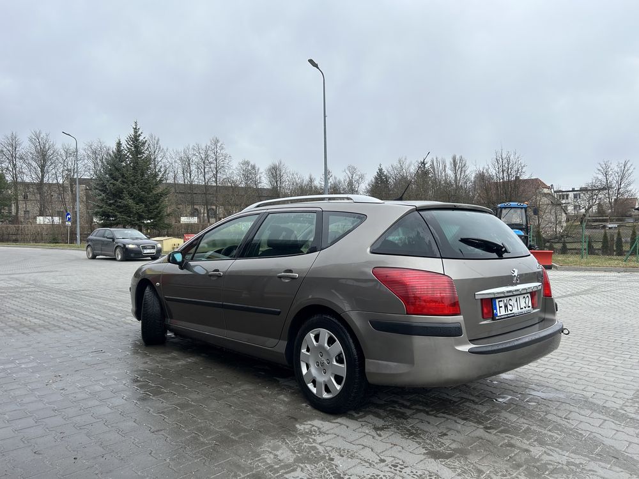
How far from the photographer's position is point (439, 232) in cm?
343

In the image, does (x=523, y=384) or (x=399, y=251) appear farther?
(x=523, y=384)

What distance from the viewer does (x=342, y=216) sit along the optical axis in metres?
3.88

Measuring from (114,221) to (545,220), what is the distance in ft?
113

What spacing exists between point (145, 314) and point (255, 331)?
82.1 inches

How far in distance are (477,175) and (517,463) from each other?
139 feet

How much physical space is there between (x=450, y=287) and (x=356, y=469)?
1.29 metres

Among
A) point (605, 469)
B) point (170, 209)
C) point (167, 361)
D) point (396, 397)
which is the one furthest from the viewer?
point (170, 209)

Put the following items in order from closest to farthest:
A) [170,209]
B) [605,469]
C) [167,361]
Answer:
[605,469] < [167,361] < [170,209]

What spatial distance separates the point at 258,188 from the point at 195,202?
32.0 ft

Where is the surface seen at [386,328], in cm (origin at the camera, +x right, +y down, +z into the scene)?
(46, 61, 318)

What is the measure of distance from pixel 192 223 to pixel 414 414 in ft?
179

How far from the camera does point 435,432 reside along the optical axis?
10.8ft

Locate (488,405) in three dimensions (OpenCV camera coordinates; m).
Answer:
(1.38, 1.35, 3.81)

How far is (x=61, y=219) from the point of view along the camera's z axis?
2356 inches

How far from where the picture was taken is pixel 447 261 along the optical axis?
10.7 feet

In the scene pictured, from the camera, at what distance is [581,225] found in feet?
85.4

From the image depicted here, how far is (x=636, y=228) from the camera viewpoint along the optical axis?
94.6 ft

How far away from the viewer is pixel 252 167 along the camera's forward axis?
234 feet

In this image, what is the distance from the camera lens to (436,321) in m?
3.11

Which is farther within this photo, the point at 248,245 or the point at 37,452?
the point at 248,245

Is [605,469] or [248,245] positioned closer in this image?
[605,469]

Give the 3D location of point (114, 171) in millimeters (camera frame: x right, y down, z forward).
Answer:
(-16545, -5498, 37812)
